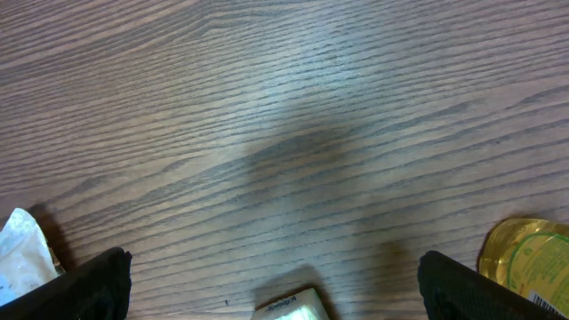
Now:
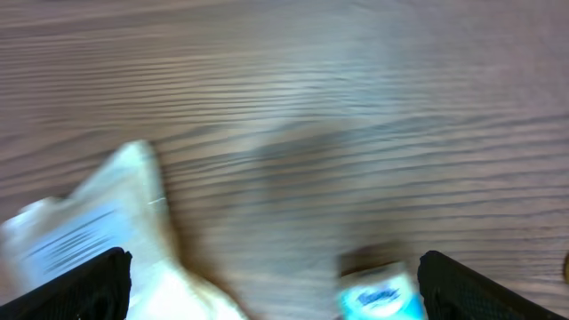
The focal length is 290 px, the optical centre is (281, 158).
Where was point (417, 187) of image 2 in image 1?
[314, 209]
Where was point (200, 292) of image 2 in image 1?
out of view
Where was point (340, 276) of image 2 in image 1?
[255, 310]
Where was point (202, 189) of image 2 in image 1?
[105, 241]
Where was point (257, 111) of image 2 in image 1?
[139, 155]
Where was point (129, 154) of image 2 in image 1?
[20, 219]
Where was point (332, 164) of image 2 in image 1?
[225, 199]
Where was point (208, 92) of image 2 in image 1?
[87, 144]
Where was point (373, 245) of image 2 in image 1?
[283, 274]
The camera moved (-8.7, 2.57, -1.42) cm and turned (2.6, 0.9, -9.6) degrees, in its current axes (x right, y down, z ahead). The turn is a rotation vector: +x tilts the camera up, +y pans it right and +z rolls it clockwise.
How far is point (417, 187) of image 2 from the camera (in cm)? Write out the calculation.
Same point in image 1: (314, 209)
Lens distortion: small
With the camera's turn undone = (314, 209) rotated by (-2.6, -0.9, 9.6) degrees = (300, 227)
Disparity in x = 300 - 417 = -117 px
Pixels from centre = 300 - 281 = 19 px
Depth = (focal length * move right - pixels from centre * move ahead) / disparity = (290 * (-8.7) - 19 * (-1.42)) / (-117) = (-2523 - (-26.98)) / (-117) = -2496.02 / (-117) = 21.3 cm
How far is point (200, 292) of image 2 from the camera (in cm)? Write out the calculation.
Same point in image 1: out of view, so can't triangulate
Depth ≈ 22.4 cm
